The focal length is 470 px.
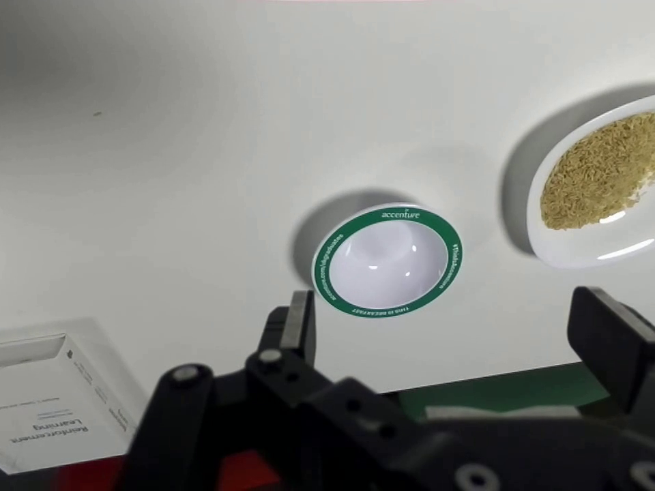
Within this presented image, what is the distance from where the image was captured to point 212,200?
48.0cm

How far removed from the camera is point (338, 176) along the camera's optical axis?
0.476 meters

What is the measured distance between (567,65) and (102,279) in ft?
1.731

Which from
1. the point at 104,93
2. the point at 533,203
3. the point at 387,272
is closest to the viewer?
the point at 104,93

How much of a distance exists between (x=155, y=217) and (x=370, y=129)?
236 millimetres

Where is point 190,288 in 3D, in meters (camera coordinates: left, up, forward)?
(0.161, -0.051, 0.556)

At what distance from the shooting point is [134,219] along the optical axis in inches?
19.17

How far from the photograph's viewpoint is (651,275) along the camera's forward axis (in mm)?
621

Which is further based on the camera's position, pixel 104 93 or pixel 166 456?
pixel 104 93

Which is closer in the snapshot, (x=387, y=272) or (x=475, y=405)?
(x=387, y=272)

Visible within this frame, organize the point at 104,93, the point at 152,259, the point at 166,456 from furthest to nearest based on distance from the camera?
1. the point at 152,259
2. the point at 104,93
3. the point at 166,456

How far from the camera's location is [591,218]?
530mm

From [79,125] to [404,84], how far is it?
0.289 metres

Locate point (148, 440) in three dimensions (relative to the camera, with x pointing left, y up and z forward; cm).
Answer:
(3.3, -3.6, 8.8)

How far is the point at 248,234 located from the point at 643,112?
1.360ft

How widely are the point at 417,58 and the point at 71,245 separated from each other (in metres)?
0.394

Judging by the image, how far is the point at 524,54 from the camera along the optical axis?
1.345ft

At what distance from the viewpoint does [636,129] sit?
0.448m

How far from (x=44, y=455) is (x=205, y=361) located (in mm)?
304

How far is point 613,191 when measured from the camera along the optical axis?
506 mm

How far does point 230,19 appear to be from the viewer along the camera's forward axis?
14.71 inches

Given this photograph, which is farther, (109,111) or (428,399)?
(428,399)

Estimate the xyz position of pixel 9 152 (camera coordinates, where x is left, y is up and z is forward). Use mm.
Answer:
(283, 83, 431)
